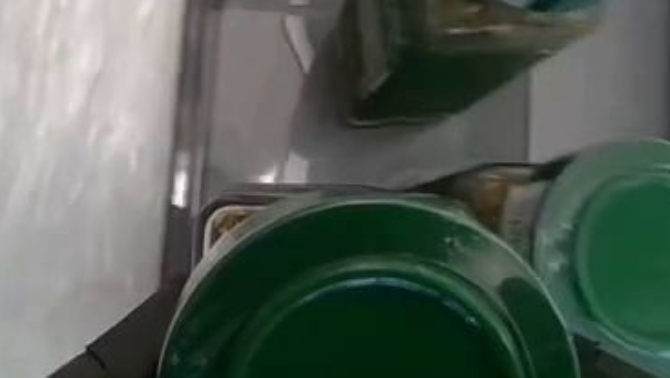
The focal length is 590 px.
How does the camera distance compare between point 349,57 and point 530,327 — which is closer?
point 530,327

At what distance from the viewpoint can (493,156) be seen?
23.0cm

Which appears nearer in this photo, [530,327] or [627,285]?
[530,327]

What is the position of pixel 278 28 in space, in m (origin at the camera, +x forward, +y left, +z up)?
(0.217, 0.021, 0.059)

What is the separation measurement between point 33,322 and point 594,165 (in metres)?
0.171

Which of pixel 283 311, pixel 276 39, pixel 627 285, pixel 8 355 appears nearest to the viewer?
pixel 283 311

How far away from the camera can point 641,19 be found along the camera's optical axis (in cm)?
24.7

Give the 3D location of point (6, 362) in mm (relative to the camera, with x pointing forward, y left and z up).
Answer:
(182, 108, -57)

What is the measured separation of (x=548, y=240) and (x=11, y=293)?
165 millimetres

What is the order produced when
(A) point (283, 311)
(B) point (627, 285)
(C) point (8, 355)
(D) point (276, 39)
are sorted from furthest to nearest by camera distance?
(D) point (276, 39) > (C) point (8, 355) > (B) point (627, 285) > (A) point (283, 311)

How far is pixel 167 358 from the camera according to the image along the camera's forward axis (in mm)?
63

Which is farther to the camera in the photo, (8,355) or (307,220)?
(8,355)

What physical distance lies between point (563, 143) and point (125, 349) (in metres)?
0.203

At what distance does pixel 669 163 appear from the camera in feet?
0.392

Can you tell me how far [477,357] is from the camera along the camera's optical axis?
65mm

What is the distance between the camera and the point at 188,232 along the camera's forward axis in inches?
7.93

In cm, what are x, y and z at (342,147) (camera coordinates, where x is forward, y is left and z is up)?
(21.8, -0.2, 1.5)

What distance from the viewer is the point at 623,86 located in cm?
24.4

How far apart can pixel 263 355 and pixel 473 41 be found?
0.103 m

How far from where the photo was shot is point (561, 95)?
23.8 cm

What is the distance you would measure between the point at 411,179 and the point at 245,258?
0.533 ft

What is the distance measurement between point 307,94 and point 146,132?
5.9 centimetres

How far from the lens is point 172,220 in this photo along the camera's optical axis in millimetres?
201
